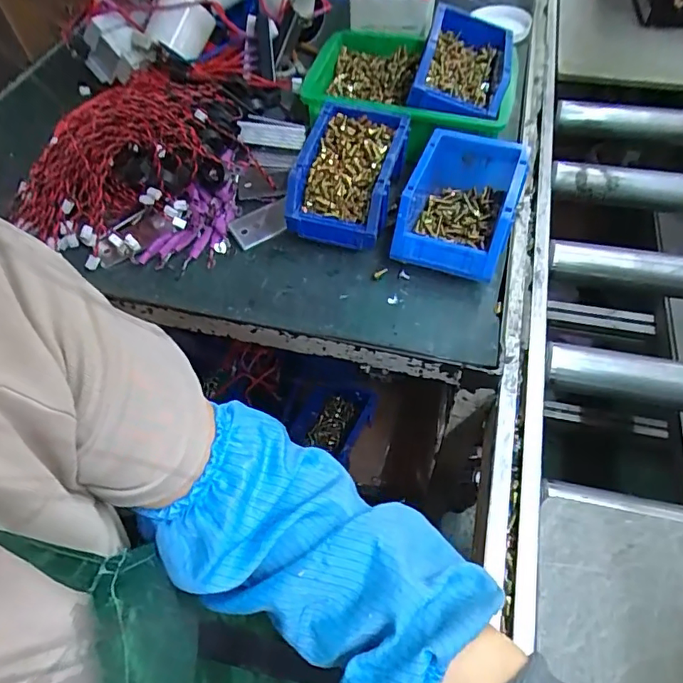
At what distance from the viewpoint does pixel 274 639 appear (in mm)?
426

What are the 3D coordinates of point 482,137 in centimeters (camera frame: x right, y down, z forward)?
(15.4, -22.2, 54.6)

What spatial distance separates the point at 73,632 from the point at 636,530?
1.297 ft

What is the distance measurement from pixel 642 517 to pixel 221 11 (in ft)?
2.475

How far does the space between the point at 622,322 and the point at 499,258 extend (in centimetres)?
46.4

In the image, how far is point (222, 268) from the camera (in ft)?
1.807

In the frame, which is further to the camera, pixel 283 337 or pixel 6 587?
pixel 283 337

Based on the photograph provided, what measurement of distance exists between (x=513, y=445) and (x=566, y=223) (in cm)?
45.8

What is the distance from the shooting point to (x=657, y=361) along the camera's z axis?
50.0 centimetres

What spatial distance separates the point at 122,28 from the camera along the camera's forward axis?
26.94 inches

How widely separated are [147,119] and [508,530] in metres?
0.563

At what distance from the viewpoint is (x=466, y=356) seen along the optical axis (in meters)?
0.473

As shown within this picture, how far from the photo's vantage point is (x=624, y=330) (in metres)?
0.859

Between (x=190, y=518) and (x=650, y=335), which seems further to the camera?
(x=650, y=335)

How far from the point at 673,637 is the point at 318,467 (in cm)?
28.5

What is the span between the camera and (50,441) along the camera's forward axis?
20.8 cm

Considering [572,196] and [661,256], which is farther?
[572,196]

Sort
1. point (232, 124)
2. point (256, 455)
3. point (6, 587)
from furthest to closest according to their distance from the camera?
1. point (232, 124)
2. point (256, 455)
3. point (6, 587)

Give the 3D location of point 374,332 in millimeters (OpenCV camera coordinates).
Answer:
(33, -9, 498)

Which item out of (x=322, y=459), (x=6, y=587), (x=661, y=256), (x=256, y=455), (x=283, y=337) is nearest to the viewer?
(x=6, y=587)

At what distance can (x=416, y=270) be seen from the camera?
20.81 inches

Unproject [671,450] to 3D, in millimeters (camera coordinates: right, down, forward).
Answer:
(703, 232, 1071)

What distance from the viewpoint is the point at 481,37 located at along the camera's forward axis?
2.213 ft
